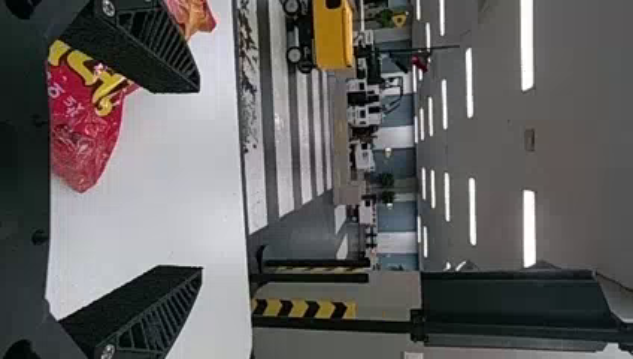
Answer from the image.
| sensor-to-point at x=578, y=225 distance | 282 centimetres |
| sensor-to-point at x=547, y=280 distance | 138 centimetres |
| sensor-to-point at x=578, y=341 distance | 131 centimetres |
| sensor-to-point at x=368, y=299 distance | 232 centimetres |
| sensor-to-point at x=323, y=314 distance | 218 centimetres |
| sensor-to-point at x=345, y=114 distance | 757 centimetres |
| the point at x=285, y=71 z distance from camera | 356 centimetres |
